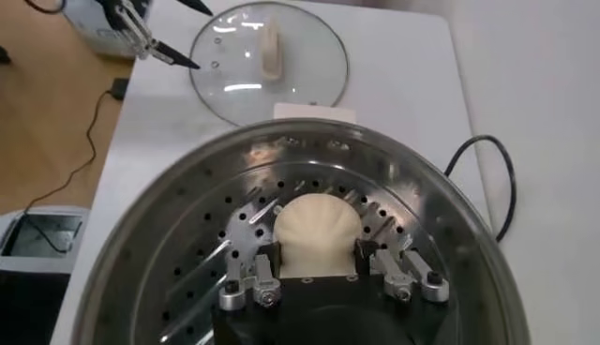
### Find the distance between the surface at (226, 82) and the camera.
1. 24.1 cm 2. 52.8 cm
2

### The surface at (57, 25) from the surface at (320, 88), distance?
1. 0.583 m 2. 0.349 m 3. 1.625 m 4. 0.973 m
3

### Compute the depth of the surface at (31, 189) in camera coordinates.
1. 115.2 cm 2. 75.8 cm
1

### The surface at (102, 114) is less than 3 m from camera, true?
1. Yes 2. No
1

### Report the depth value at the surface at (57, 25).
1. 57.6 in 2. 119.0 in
1

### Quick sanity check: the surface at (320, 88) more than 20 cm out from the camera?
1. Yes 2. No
1

